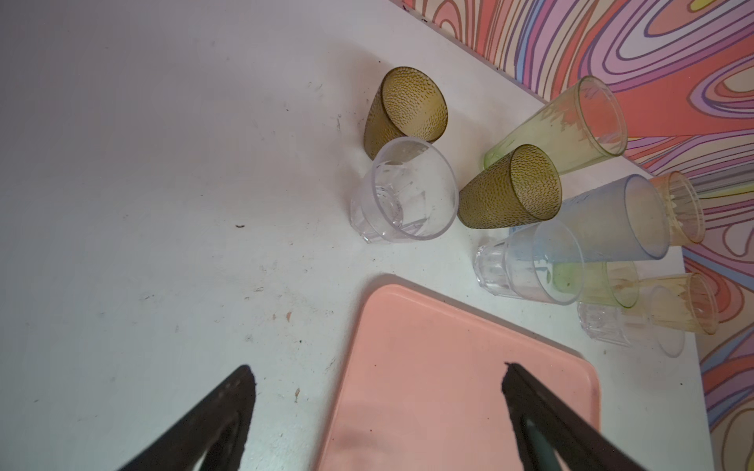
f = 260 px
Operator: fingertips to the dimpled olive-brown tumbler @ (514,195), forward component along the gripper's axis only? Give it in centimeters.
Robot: 18.0
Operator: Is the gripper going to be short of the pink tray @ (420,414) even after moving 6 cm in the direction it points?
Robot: Yes.
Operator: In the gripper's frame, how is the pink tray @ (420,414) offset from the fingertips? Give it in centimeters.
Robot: 4.4 right, 19.3 down, 10.3 forward
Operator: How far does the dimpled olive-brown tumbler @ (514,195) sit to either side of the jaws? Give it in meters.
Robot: 0.134 right
